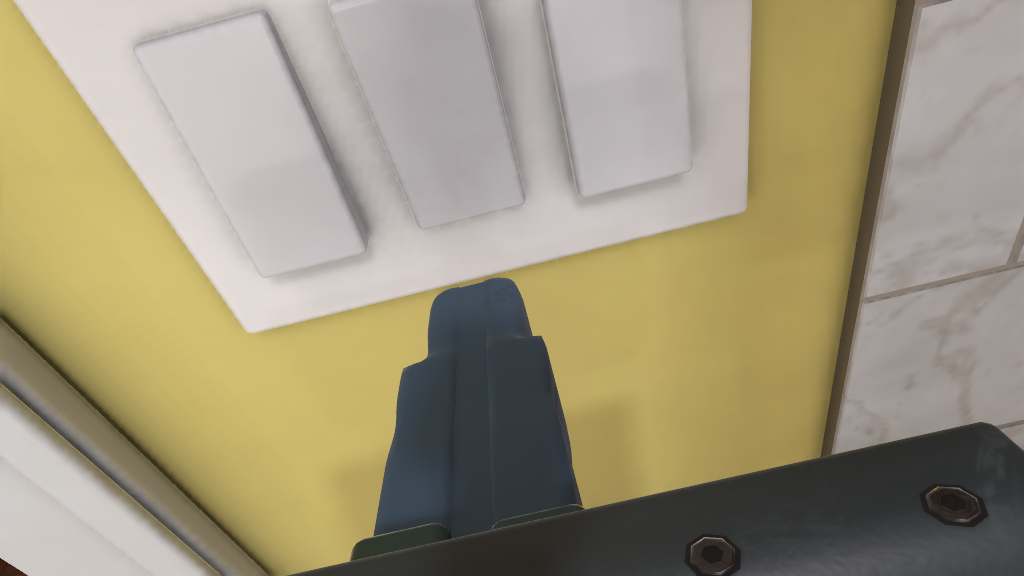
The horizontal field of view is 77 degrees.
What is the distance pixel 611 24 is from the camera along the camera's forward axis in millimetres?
150

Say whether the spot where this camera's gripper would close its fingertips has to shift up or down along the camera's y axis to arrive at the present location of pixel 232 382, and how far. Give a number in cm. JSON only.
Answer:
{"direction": "down", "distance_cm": 2.6}

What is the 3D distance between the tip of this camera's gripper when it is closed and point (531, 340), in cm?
3.5

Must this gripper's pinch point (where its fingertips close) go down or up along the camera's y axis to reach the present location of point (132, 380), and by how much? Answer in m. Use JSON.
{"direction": "down", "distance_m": 0.024}

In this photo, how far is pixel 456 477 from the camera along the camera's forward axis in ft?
0.302

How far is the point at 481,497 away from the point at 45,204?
0.158 meters

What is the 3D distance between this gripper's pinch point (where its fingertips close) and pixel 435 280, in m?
0.050

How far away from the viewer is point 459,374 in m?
0.116

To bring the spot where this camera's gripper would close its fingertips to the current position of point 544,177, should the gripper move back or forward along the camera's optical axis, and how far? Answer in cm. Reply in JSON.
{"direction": "forward", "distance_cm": 2.7}

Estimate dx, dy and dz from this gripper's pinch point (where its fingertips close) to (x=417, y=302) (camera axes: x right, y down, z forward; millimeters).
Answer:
(-24, -3, 59)

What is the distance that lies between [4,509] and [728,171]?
0.269 meters

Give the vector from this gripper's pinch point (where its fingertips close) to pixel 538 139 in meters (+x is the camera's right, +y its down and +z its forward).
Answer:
(0.014, -0.047, 0.020)

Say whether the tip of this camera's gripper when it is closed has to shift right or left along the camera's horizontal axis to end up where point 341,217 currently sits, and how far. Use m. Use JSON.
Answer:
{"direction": "left", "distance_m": 0.039}

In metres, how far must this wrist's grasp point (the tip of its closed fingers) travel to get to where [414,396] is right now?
0.043

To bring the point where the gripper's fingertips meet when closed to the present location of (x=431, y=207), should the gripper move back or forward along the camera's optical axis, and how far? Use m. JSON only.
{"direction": "forward", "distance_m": 0.025}

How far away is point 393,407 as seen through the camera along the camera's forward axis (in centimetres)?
24.4

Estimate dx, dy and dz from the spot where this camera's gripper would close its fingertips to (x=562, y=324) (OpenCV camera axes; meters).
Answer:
(0.024, 0.005, 0.073)

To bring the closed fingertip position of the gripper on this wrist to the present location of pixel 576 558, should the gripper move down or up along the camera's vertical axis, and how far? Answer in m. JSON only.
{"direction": "down", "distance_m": 0.017}

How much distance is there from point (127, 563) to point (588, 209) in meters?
0.232

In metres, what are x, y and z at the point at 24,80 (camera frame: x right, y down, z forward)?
(-0.116, -0.049, 0.153)
